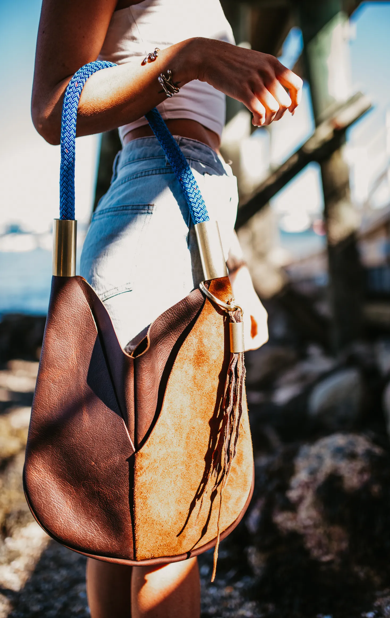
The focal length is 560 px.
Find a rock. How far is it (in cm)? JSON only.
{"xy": [330, 492], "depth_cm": 165.7}
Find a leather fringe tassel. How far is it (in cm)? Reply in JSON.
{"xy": [226, 429], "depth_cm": 78.6}
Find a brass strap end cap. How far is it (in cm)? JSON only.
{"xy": [64, 247], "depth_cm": 80.6}
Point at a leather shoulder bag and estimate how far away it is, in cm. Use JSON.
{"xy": [138, 402], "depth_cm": 75.9}
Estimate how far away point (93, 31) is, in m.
0.801
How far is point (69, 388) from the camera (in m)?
0.780
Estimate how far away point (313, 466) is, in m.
1.776
